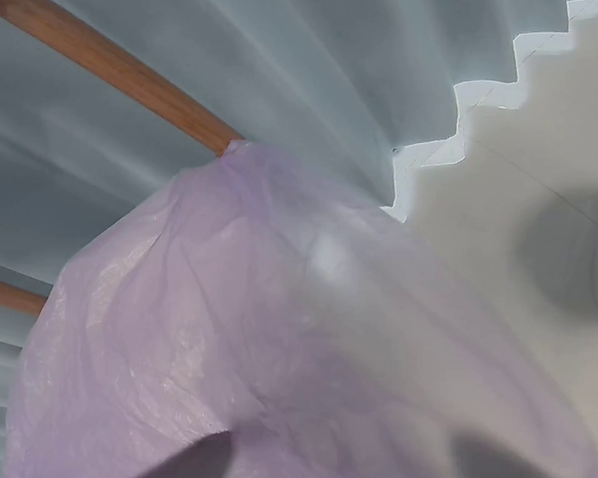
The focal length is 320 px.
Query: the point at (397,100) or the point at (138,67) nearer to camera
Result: The point at (138,67).
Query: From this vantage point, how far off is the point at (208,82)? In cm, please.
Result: 42.4 centimetres.
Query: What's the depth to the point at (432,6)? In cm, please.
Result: 48.3 centimetres.
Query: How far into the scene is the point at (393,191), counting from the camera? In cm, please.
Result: 65.3 centimetres.
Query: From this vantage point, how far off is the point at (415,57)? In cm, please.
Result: 44.7 centimetres.
